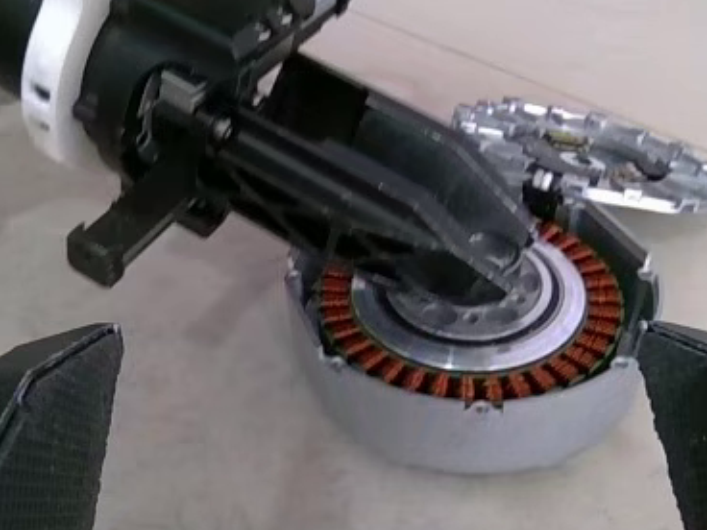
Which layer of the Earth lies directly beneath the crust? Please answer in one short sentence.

The mantle lies directly beneath the Earth's crust.

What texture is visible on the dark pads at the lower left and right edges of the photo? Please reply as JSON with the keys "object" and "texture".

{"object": "dark pads at the lower edges", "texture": "fine ridges"}

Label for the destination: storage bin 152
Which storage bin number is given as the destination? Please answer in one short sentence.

The destination is storage bin 152.

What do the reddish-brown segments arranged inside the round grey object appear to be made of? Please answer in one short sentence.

They appear to be made of copper wire.

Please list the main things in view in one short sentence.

The view shows a round grey motor-like assembly, a silvery disc-shaped part, a black mechanical tool with a white ring, two dark gripper pads and a pale surface.

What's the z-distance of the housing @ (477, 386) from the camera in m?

The depth is 0.172 m.

